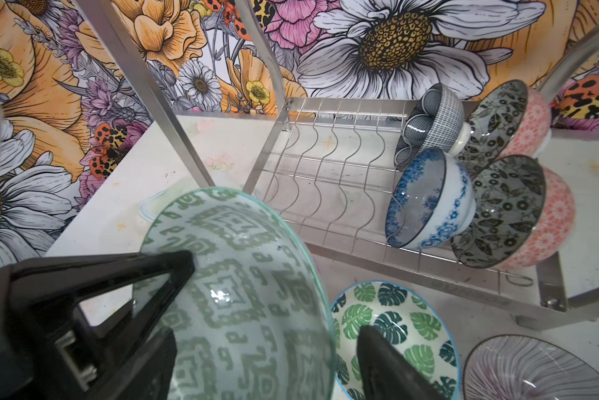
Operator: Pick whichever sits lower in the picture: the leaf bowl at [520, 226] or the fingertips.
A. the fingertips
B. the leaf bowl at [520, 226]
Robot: A
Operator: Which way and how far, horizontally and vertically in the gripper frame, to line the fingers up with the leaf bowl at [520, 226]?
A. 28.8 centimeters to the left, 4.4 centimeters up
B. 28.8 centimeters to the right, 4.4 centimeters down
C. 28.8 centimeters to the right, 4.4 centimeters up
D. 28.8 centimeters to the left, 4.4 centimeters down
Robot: B
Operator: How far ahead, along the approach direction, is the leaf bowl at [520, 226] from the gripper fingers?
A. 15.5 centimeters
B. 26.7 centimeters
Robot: A
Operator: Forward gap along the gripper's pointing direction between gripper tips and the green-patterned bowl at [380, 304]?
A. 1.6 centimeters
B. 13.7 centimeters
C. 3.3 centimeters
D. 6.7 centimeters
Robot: B
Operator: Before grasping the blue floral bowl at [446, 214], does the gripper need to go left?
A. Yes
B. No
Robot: B
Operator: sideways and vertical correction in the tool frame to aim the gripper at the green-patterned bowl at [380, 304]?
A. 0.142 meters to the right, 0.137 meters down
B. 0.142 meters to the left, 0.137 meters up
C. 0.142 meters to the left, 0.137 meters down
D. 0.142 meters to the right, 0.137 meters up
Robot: A
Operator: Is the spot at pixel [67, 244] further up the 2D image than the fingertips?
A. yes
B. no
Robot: A
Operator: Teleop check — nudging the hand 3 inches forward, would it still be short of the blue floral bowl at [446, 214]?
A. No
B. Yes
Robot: B
